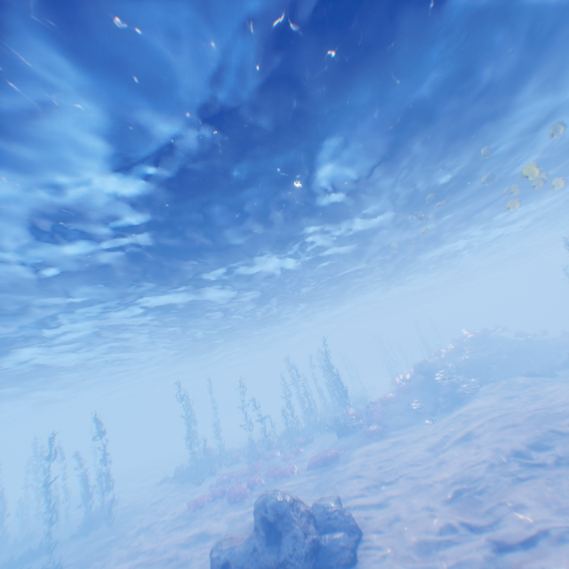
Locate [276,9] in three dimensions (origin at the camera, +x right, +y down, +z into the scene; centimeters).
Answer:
(-15, -553, 571)

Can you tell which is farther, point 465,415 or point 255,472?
point 255,472

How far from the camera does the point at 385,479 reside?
1356 centimetres

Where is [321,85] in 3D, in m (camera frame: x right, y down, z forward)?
(0.98, -5.29, 7.58)

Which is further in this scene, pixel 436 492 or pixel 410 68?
pixel 436 492

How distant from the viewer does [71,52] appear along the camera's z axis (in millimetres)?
5387

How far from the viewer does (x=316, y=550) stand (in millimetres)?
8758

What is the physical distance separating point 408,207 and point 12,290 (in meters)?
19.8

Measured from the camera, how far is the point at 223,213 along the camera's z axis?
38.0 ft

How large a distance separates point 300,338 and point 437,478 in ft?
172

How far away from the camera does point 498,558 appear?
7.07 metres

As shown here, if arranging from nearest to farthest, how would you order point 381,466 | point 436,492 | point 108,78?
point 108,78 → point 436,492 → point 381,466

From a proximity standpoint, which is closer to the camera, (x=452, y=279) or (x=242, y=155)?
(x=242, y=155)

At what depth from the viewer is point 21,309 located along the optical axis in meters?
14.0

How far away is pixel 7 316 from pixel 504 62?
2286 centimetres

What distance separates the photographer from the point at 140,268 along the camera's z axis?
13.6 m

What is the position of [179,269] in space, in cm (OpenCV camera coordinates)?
(-556, -77, 1502)

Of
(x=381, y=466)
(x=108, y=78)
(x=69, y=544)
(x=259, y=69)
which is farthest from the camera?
(x=69, y=544)

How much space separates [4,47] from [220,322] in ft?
80.7

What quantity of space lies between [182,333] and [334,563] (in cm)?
2275

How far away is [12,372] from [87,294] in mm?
16266

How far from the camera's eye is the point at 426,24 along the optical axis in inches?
271

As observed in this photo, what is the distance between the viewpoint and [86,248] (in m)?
11.0
